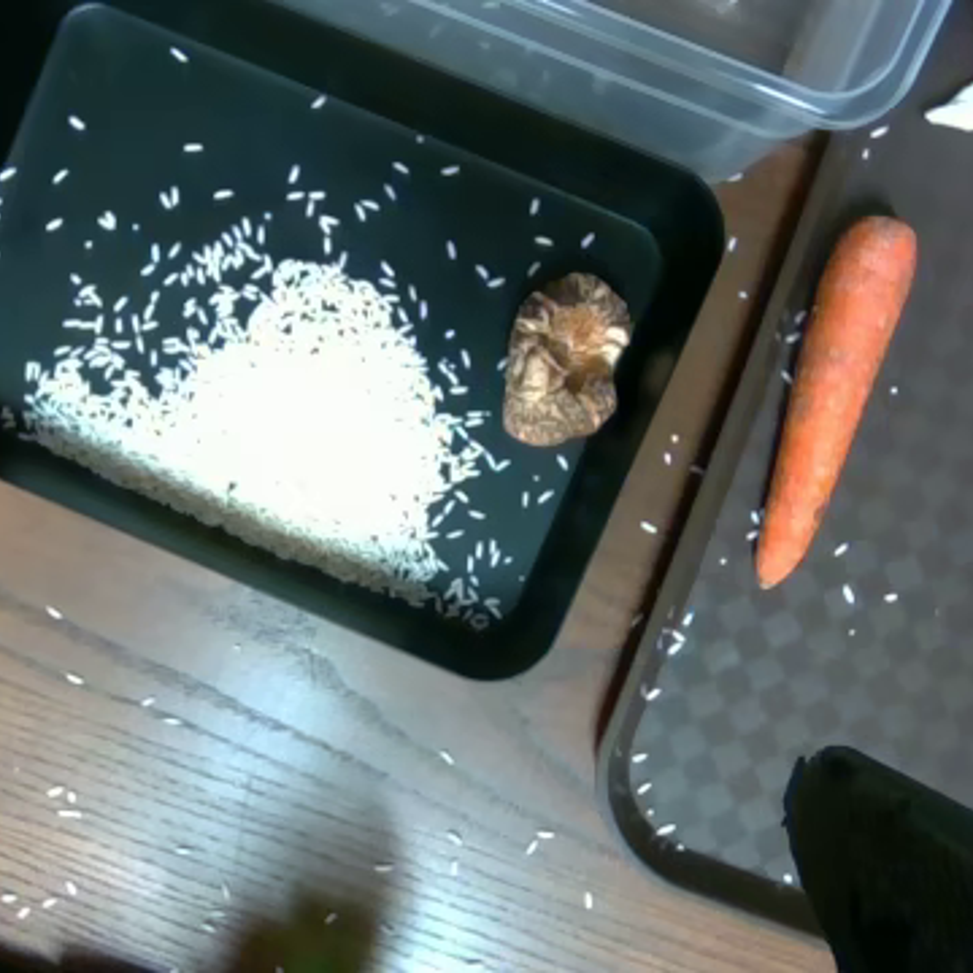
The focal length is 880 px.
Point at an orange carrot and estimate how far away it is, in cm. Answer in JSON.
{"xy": [866, 282], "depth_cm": 30.2}
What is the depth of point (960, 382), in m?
0.325
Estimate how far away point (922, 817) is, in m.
0.075
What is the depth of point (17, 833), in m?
0.351
